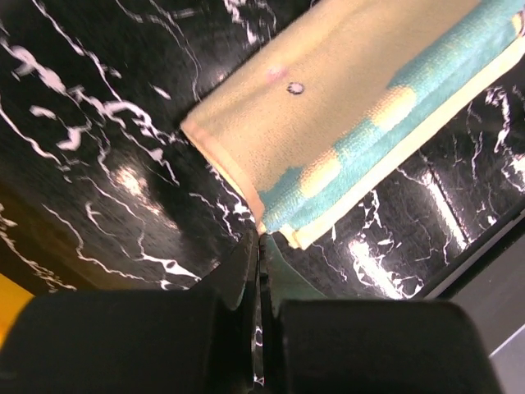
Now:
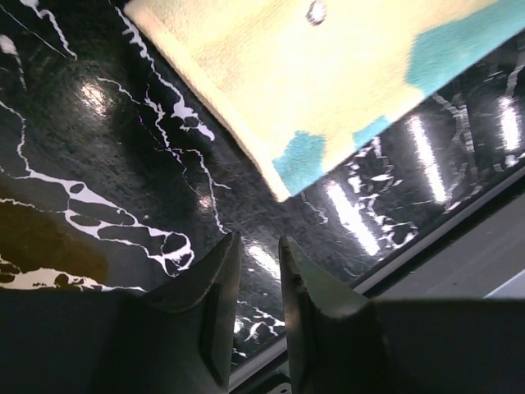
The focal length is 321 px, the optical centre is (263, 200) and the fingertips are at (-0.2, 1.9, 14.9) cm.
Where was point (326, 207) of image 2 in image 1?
[344, 267]
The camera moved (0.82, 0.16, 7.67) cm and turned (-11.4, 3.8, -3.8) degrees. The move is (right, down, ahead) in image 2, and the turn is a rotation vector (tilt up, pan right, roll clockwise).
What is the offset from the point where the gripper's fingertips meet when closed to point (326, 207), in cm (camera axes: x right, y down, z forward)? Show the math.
Same point in image 1: (344, 267)
Lens distortion: small
With the camera's turn undone = (344, 267) rotated by (11.4, -3.8, 3.8) degrees = (318, 206)
Disparity in x = 318 - 326 = -8 px, too small to triangulate
Estimated depth ≈ 21.8 cm
Right of the camera = (x - centre x) × depth / focal length = (326 - 263) × 21.8 / 321 = 4.3 cm
Down from the camera = (y - centre y) × depth / focal length = (207 - 200) × 21.8 / 321 = 0.5 cm
Offset = (right, down, depth) - fingertips = (4.3, 0.5, 21.8) - (-0.2, 1.9, 14.9) = (4.5, -1.4, 6.9) cm
Between the fingers? no
